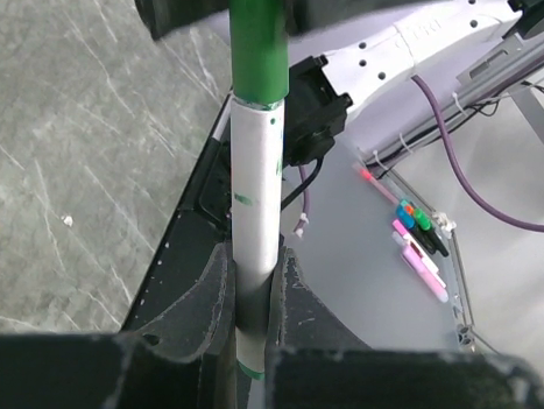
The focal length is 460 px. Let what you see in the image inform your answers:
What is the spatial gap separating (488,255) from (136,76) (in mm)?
901

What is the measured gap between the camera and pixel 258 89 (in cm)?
9.5

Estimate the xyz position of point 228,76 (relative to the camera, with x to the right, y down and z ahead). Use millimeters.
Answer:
(-60, -179, 636)

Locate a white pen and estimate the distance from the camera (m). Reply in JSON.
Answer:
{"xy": [256, 188], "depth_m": 0.108}

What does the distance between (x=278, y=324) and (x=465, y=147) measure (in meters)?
0.926

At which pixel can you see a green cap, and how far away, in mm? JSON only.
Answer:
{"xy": [258, 25], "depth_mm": 87}

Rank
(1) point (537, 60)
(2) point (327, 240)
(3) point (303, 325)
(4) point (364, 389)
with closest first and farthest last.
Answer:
1. (4) point (364, 389)
2. (3) point (303, 325)
3. (2) point (327, 240)
4. (1) point (537, 60)

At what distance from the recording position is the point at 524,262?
3.510ft

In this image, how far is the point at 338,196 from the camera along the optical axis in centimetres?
67.0

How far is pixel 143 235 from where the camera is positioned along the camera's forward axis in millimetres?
391

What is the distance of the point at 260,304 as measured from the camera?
9.4cm

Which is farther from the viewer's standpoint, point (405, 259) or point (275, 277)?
point (405, 259)

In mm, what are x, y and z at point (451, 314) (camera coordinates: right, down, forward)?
(294, 180, 740)

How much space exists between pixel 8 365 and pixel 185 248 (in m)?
0.385

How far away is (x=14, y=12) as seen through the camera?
0.418m

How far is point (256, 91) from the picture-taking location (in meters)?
0.095

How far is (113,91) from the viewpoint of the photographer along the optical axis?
17.95 inches

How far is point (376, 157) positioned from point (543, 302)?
0.699m
